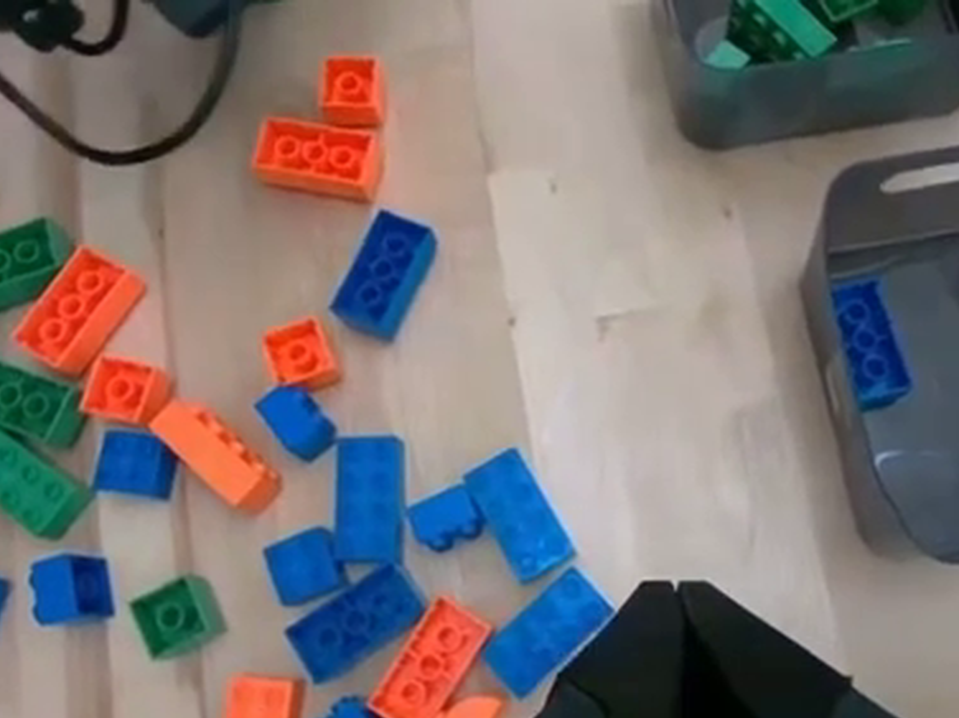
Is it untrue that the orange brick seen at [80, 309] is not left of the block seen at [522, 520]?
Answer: yes
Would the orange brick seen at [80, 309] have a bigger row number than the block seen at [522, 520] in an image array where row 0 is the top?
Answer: no
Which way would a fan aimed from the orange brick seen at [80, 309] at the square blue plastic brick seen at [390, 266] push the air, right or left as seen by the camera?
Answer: right
